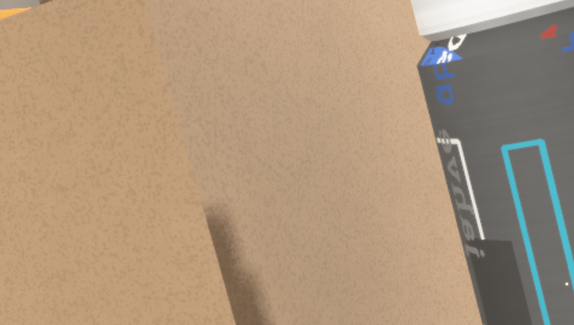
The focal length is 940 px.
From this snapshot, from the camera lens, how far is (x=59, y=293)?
251mm

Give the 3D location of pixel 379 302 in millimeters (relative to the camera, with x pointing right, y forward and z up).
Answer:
(29, 294, -44)

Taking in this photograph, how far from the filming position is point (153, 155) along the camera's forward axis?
22.6cm

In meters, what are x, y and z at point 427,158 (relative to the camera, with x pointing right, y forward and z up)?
(0.052, 0.348, 0.002)

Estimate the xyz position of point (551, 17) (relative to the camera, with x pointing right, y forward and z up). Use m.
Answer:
(0.058, 0.205, 0.032)

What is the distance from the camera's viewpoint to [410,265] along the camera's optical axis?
0.319 metres

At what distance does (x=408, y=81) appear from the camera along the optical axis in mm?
345

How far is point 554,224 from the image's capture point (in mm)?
210

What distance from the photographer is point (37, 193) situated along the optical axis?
0.247 meters

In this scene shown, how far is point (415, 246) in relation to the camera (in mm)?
325

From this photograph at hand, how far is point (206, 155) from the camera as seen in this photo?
22.8 centimetres

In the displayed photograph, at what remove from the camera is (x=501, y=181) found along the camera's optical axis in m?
0.215
